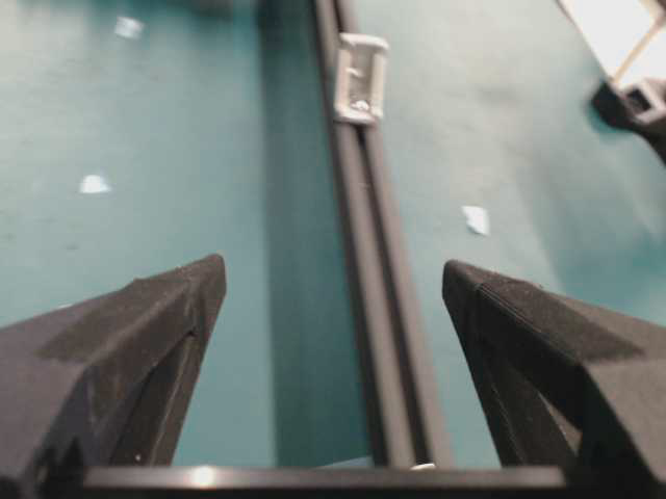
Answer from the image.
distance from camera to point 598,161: 38.0cm
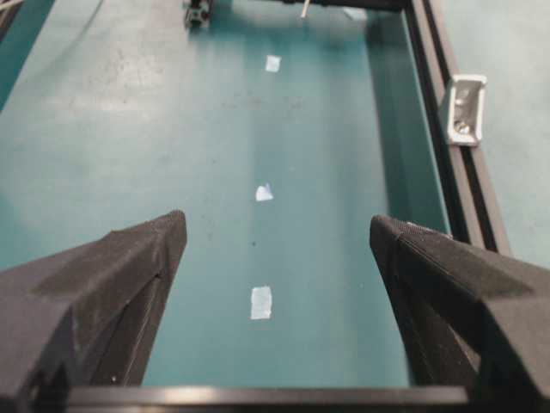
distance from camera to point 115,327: 12.7cm
